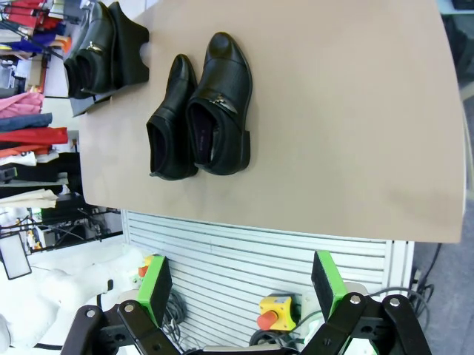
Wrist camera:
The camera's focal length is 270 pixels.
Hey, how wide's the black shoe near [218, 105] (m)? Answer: My estimate is 0.102 m.
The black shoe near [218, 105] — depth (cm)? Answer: Its depth is about 41.3 cm.
